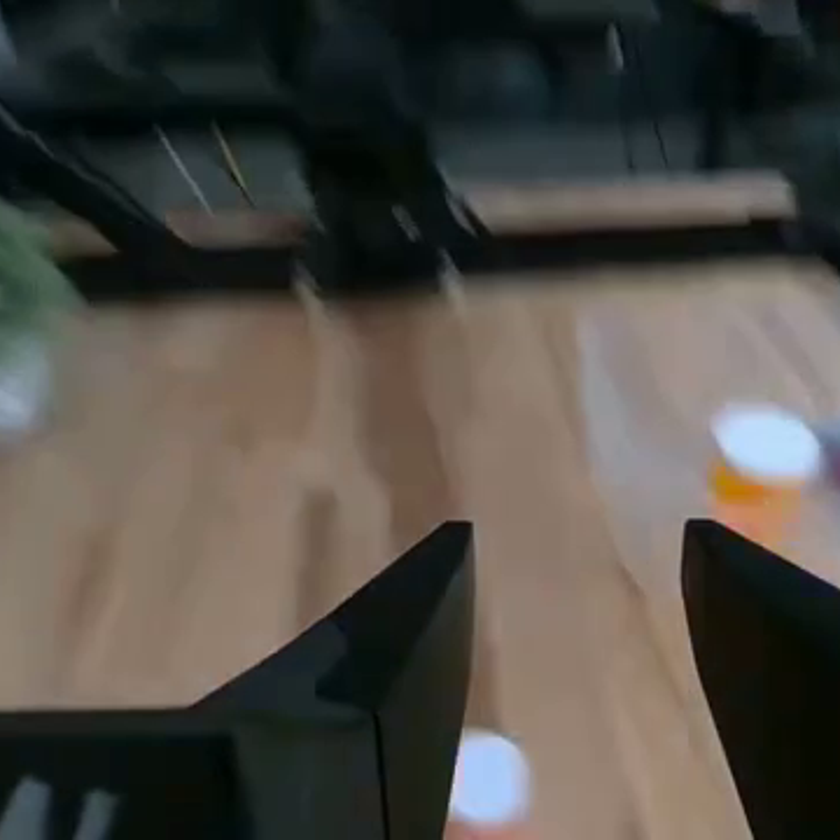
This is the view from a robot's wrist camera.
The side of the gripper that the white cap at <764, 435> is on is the right.
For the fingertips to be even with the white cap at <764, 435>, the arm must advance 0.208 m.
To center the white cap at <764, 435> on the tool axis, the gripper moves 0.094 m right and 0.065 m down.
